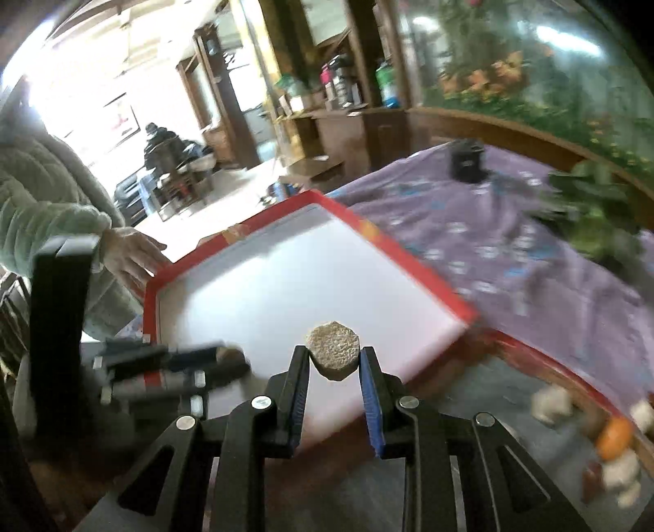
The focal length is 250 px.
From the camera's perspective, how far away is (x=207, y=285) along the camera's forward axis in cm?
29.1

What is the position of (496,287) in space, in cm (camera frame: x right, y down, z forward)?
(15.7, -0.3, 20.1)

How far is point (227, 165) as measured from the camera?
11.513 feet

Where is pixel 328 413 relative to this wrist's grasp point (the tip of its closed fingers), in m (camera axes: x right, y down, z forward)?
(-0.002, 0.048, 0.032)

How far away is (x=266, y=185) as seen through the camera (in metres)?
2.55

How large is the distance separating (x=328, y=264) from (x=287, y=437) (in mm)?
213

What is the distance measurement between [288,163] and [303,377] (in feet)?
7.22

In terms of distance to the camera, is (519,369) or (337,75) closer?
(519,369)

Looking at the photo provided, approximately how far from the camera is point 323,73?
132.8cm

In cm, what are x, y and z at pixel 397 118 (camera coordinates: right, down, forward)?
(36.8, -93.5, 110.3)

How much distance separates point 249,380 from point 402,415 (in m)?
0.15

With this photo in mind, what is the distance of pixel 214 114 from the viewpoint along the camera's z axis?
2.94 metres

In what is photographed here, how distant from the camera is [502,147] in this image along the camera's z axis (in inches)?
31.66

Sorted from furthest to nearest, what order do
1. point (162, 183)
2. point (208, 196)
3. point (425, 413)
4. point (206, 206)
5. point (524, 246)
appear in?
1. point (208, 196)
2. point (206, 206)
3. point (162, 183)
4. point (524, 246)
5. point (425, 413)

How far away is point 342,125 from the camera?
4.169 ft

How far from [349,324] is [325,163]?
137.8 cm

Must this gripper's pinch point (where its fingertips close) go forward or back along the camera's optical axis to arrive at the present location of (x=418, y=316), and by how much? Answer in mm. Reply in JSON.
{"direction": "forward", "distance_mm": 72}

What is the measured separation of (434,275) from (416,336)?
5.3 cm

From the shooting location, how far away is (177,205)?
264.8cm

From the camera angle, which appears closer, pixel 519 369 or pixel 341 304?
pixel 519 369

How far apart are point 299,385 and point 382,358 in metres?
0.11

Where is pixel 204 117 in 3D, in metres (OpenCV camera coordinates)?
(-2.227, -3.102, 3.300)

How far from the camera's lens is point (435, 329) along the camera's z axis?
189mm

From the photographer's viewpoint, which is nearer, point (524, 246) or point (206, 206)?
point (524, 246)

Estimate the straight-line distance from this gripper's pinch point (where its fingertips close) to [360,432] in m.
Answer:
0.06

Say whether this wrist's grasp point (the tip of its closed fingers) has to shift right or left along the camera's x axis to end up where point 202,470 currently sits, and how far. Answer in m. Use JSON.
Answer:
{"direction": "left", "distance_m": 0.040}

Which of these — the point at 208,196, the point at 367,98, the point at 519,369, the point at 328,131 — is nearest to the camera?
the point at 519,369
